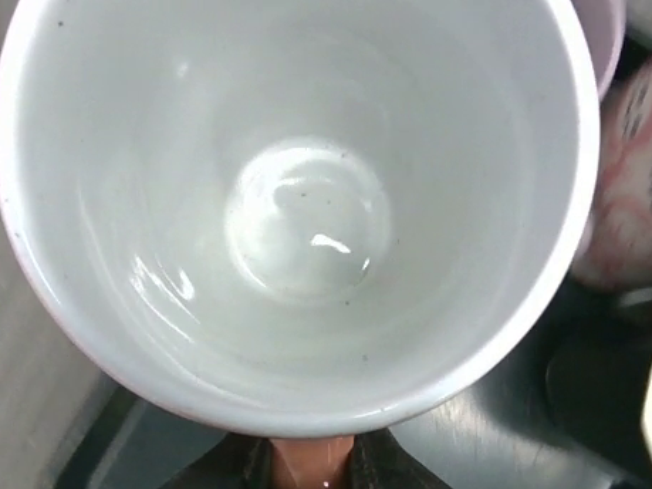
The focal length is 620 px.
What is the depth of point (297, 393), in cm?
9.1
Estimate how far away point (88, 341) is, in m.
0.08
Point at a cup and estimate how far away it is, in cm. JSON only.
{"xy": [296, 159], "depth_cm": 14.1}
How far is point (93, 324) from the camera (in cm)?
8.1
